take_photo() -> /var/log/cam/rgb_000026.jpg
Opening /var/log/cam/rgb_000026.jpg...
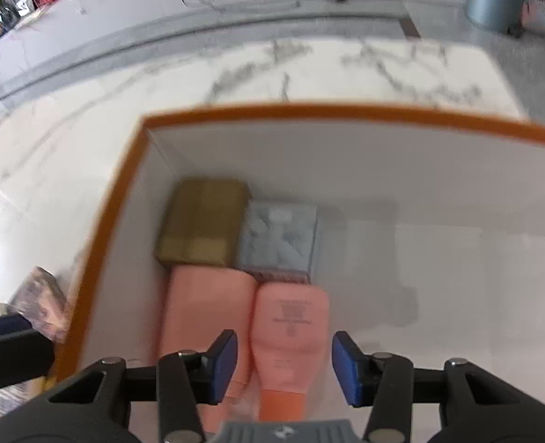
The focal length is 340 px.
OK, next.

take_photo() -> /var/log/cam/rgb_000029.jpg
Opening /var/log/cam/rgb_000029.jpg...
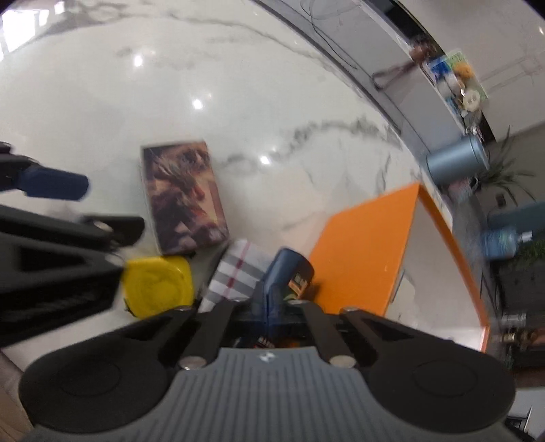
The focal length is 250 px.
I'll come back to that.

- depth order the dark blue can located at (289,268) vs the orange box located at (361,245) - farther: the orange box
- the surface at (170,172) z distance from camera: 7 inches
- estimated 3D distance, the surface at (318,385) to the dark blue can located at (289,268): 4 inches
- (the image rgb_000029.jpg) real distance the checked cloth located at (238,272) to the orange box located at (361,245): 4 inches
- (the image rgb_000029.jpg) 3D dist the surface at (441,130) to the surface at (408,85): 15 inches
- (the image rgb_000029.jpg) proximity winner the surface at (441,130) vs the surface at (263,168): the surface at (263,168)
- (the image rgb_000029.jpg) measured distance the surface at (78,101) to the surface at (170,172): 5 inches
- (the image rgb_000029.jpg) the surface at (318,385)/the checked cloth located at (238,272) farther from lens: the checked cloth located at (238,272)
